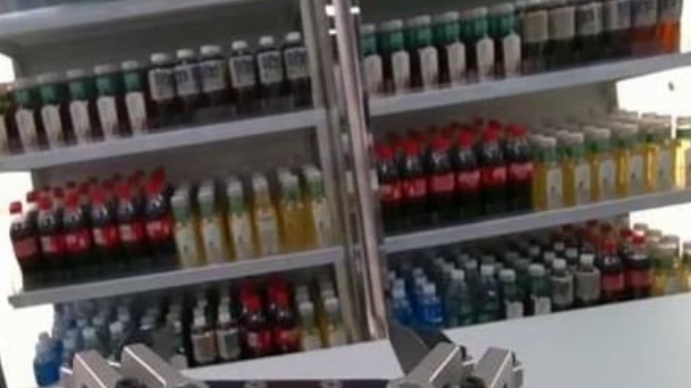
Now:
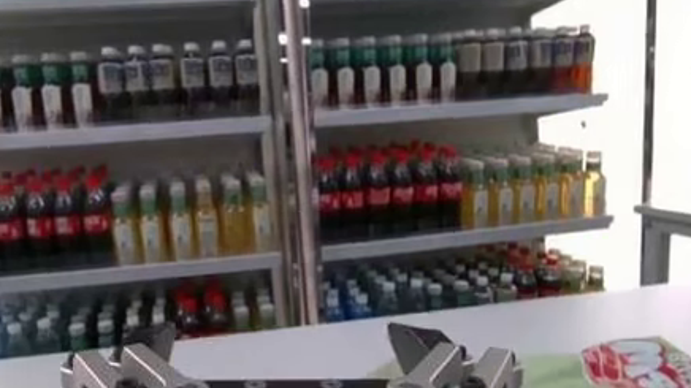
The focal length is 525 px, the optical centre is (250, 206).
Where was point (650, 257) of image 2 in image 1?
out of view
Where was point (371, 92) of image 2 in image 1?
[429, 74]
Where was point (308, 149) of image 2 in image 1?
[364, 139]
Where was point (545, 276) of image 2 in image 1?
[632, 255]
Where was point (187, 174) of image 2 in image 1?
[244, 174]
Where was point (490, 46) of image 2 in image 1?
[558, 12]
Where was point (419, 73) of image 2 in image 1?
[479, 49]
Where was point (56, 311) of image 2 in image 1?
[126, 314]
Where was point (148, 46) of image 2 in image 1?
[196, 49]
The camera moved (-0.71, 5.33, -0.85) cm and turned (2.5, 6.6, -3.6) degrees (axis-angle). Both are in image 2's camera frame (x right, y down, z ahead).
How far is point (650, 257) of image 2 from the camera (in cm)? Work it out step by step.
Same point in image 1: out of view, so can't triangulate
Depth ≈ 135.0 cm
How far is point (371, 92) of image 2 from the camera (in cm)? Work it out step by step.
Same point in image 1: (429, 74)
Lens distortion: small
Corrected for the turn = (429, 74) rotated by (-2.5, -6.6, 3.6) degrees = (369, 111)
Disparity in y = 111 - 92 = 19 px
Pixels from centre = 111 - 206 = -95 px
Depth = (focal length × move down - pixels from centre × move ahead) / disparity = (525 × 5.33 - (-95) × (-0.85)) / 19 = (2798.25 - 80.75) / 19 = 2717.5 / 19 = 143.0 cm
